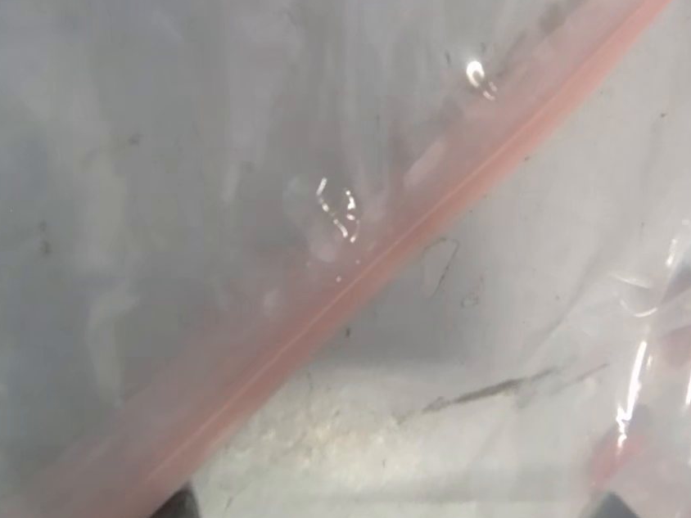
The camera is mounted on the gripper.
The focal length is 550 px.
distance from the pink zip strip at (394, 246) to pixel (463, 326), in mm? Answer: about 23 mm
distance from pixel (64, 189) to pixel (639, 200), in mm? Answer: about 109 mm
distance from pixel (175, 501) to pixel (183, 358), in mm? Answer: about 22 mm
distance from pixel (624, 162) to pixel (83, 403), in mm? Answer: about 108 mm
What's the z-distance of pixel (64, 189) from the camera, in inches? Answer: about 3.2 in
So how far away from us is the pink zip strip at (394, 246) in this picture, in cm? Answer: about 10.0 cm
